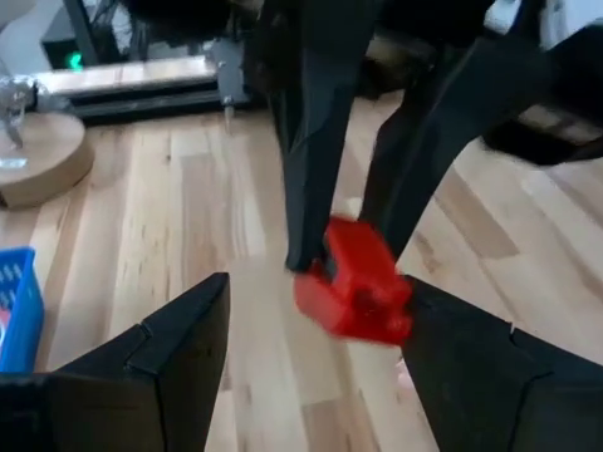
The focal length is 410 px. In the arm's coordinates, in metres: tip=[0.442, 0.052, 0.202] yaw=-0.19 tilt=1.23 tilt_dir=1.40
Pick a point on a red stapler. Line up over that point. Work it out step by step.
Red stapler: at (357, 283)
Spot straight below the gripper: (314, 300)
Gap right in the picture ≈ 0.010 m
Gap up in the picture ≈ -0.007 m (measured parallel to the ground, though from here the point appears above the landing spot)
Picture right, in the arm's axes = (cos(yaw), sin(yaw)) = (cos(-0.19), sin(-0.19)) = (0.982, -0.189)
Picture up, in the arm's axes = (-sin(yaw), cos(yaw)) = (0.189, 0.982)
Move = gap right × picture right + gap up × picture up = 0.010 × (0.982, -0.189) + (-0.007) × (0.189, 0.982) = (0.008, -0.009) m
New position = tip + move = (0.442, 0.052) + (0.008, -0.009) = (0.450, 0.043) m
Distance to move = √(0.008² + (-0.009)²) = 0.012 m
Already lined up (within 0.02 m)? 0.012 < 0.02, so yes
